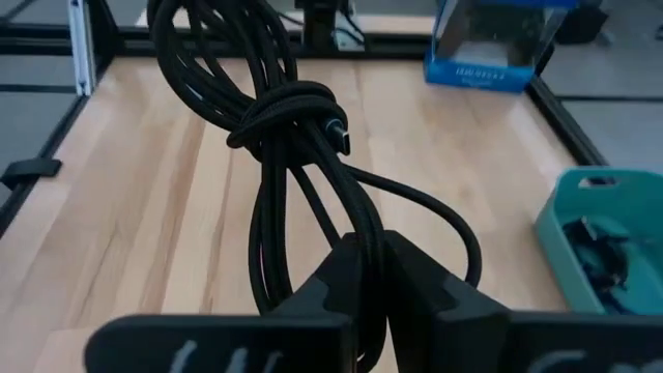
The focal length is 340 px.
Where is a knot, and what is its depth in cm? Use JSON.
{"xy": [297, 103], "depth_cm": 10.6}
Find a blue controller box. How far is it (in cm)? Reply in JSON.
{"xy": [493, 34], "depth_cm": 50.9}
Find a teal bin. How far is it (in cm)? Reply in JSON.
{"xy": [623, 202], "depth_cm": 38.8}
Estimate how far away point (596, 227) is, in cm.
38.1
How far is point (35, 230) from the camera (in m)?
0.359
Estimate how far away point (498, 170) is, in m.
0.458
